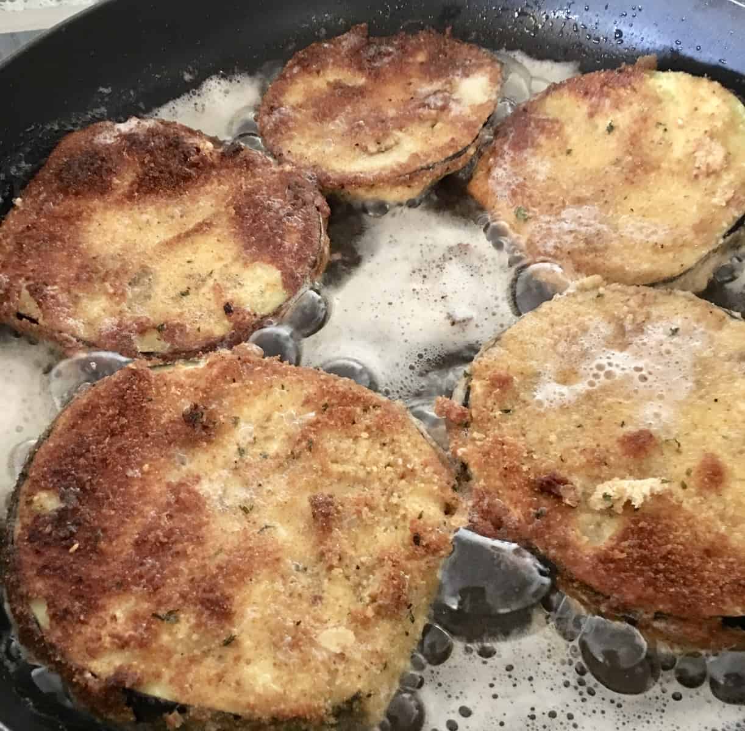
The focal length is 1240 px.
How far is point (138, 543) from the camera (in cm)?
29.1
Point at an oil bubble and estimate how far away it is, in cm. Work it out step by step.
Location: (618, 656)
Endpoints: (584, 626), (652, 686)
Size in pixels = √((652 − 584)² + (686 − 626)²) = 91 px
Physical size ≈ 2.2 cm
Distance from the camera = focal length × physical size / size in pixels = 1240 × 2.2 / 91 = 30.0 cm
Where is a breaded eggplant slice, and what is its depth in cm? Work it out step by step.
Location: (381, 110)
Endpoints: (260, 130), (497, 94)
Size in pixels = √((497 − 260)² + (130 − 94)²) = 240 px
Physical size ≈ 7.3 cm
Distance from the camera = focal length × physical size / size in pixels = 1240 × 7.3 / 240 = 37.7 cm
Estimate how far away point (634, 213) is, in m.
0.355
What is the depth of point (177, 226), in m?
0.349
